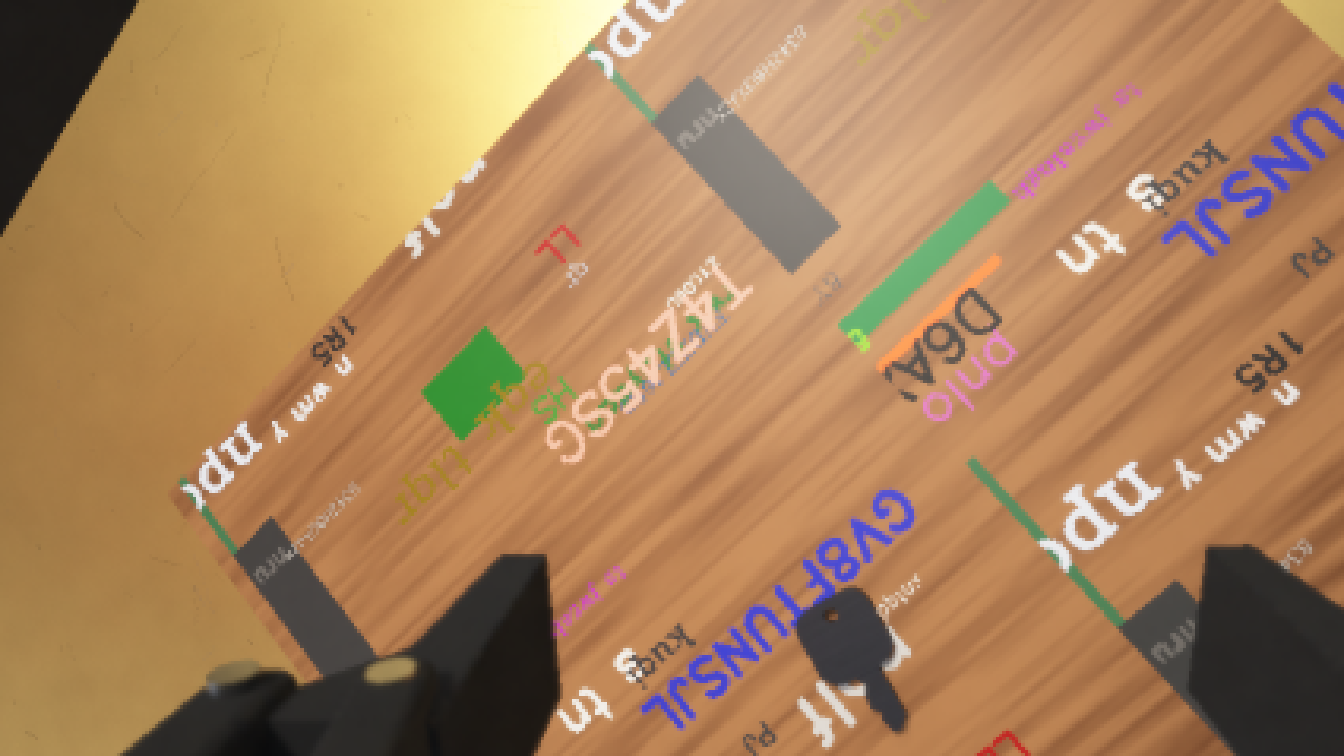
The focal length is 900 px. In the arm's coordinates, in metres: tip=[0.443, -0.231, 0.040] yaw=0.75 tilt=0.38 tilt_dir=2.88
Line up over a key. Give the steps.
Key: pixel (852, 650)
Where the gripper would land: (933, 549)
Error right in the image ≈ -0.023 m
Error up in the image ≈ -0.028 m
Image right, in the arm's axes = (cos(yaw), sin(yaw)) = (cos(0.75), sin(0.75)) = (0.732, 0.682)
Image up, in the arm's axes = (-sin(yaw), cos(yaw)) = (-0.682, 0.732)
Move = error right × image right + error up × image up = -0.023 × (0.732, 0.682) + (-0.028) × (-0.682, 0.732) = (0.002, -0.036) m
Goal = tip + move = (0.443, -0.231) + (0.002, -0.036) = (0.445, -0.267) m
Length of the move = √(0.002² + (-0.036)²) = 0.036 m
Lined up already (within 0.02 m)? 0.036 ≥ 0.02, so no
